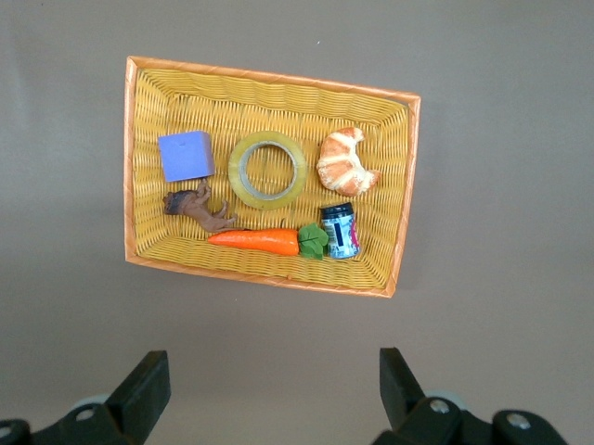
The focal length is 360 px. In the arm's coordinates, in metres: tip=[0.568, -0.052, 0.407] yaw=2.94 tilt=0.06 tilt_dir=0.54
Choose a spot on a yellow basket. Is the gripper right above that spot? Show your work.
Yellow basket: at (269, 84)
Spot straight below the gripper: (300, 222)
Gap right in the picture ≈ -0.037 m
Gap up in the picture ≈ 0.192 m
Picture right, in the arm's axes = (cos(yaw), sin(yaw)) = (cos(2.94), sin(2.94)) = (-0.980, 0.200)
Picture up, in the arm's axes = (-sin(yaw), cos(yaw)) = (-0.200, -0.980)
Move = gap right × picture right + gap up × picture up = -0.037 × (-0.980, 0.200) + 0.192 × (-0.200, -0.980) = (-0.002, -0.196) m
Goal = tip + move = (0.568, -0.052) + (-0.002, -0.196) = (0.566, -0.248) m
Distance to move = √((-0.002)² + (-0.196)²) = 0.196 m
Lined up (within 0.02 m)? 0.196 ≥ 0.02, so no
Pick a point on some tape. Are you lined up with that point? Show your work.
Tape: at (267, 170)
Spot straight below the gripper: (300, 222)
Gap right in the picture ≈ -0.049 m
Gap up in the picture ≈ 0.082 m
Picture right, in the arm's axes = (cos(yaw), sin(yaw)) = (cos(2.94), sin(2.94)) = (-0.980, 0.200)
Picture up, in the arm's axes = (-sin(yaw), cos(yaw)) = (-0.200, -0.980)
Move = gap right × picture right + gap up × picture up = -0.049 × (-0.980, 0.200) + 0.082 × (-0.200, -0.980) = (0.032, -0.090) m
Goal = tip + move = (0.568, -0.052) + (0.032, -0.090) = (0.600, -0.142) m
Distance to move = √(0.032² + (-0.090)²) = 0.096 m
Lined up (within 0.02 m)? 0.096 ≥ 0.02, so no
